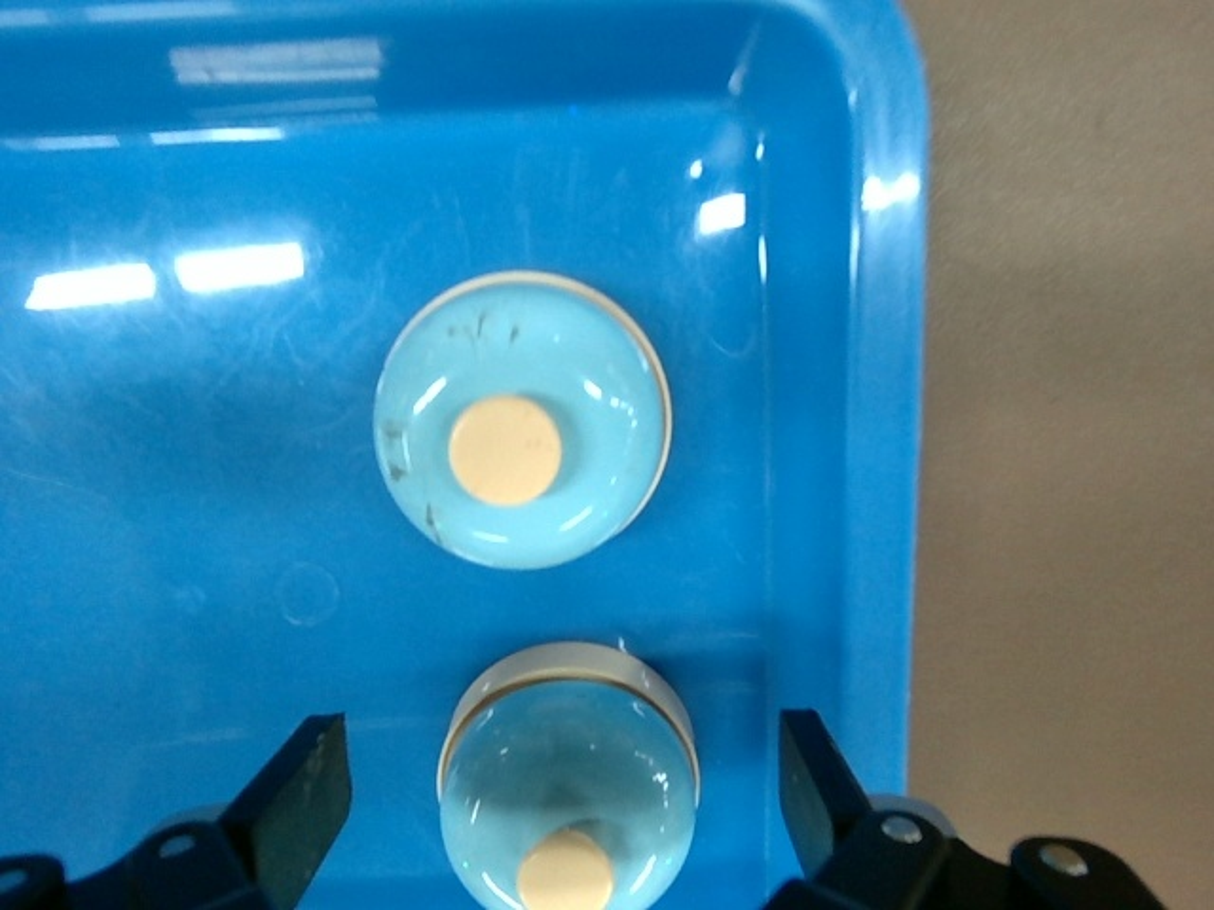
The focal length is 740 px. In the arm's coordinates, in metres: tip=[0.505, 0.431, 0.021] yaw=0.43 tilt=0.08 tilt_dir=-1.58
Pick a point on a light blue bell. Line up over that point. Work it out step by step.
Light blue bell: pixel (570, 778)
Where the gripper would land: (563, 725)
Gap right in the image ≈ 0.002 m
Gap up in the image ≈ -0.003 m
Image right, in the arm's axes = (cos(yaw), sin(yaw)) = (cos(0.43), sin(0.43)) = (0.909, 0.417)
Image up, in the arm's axes = (-sin(yaw), cos(yaw)) = (-0.417, 0.909)
Move = gap right × image right + gap up × image up = 0.002 × (0.909, 0.417) + (-0.003) × (-0.417, 0.909) = (0.003, -0.002) m
Goal = tip + move = (0.505, 0.431) + (0.003, -0.002) = (0.508, 0.429) m
Distance to move = √(0.003² + (-0.002)²) = 0.004 m
Already lined up (within 0.02 m)? 0.004 < 0.02, so yes
